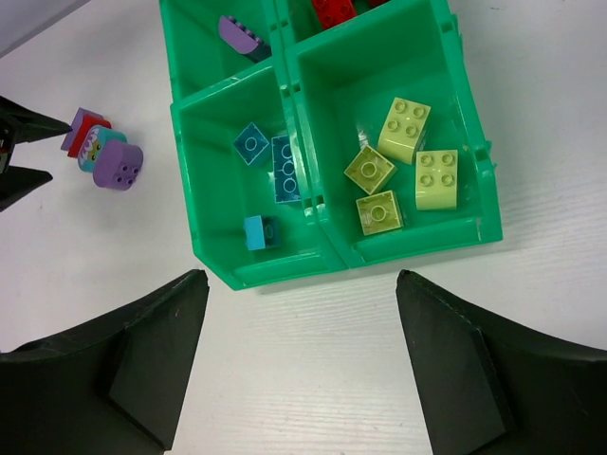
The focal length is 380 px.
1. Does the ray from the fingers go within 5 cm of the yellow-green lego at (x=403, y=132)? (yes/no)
No.
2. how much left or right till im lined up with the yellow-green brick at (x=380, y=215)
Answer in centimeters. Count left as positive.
-6.7
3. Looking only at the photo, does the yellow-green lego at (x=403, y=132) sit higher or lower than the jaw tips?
Higher.
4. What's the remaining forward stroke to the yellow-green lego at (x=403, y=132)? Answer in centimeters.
17.8
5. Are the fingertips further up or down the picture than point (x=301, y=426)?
Up.
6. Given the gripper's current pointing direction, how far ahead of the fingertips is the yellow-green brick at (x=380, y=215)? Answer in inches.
5.2
